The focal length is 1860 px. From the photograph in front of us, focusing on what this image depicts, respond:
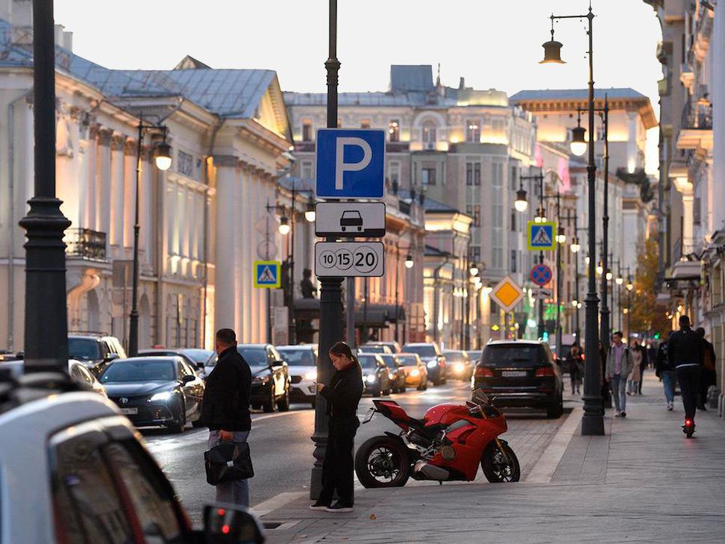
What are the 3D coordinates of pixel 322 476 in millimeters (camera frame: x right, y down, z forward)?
(-369, 1888, 17155)

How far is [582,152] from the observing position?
1785 inches

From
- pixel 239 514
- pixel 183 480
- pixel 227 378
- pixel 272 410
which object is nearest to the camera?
pixel 239 514

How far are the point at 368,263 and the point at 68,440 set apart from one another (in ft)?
43.1

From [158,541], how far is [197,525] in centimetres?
1049

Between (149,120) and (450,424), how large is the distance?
5615 centimetres

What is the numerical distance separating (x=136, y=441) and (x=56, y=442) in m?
0.86

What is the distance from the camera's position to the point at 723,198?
138 feet

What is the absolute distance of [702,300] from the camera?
190 feet

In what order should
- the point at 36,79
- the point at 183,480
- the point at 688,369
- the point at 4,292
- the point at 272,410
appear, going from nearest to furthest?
the point at 36,79
the point at 183,480
the point at 688,369
the point at 272,410
the point at 4,292

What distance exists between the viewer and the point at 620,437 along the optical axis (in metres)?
30.5

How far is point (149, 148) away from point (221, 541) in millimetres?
70830

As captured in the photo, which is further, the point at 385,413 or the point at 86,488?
the point at 385,413

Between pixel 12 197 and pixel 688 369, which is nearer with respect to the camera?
pixel 688 369

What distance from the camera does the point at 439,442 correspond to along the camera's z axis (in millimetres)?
20096

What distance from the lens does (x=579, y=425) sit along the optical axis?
1397 inches

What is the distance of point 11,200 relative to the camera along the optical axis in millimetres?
60437

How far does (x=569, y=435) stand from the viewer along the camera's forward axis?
3123 centimetres

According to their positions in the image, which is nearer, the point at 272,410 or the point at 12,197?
the point at 272,410

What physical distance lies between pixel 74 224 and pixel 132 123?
32.9 feet

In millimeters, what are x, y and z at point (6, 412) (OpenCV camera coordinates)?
(-822, 324, 4283)

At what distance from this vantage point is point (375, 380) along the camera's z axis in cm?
5506

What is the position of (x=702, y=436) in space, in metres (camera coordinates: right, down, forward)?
(5.64, 2.73, 30.86)
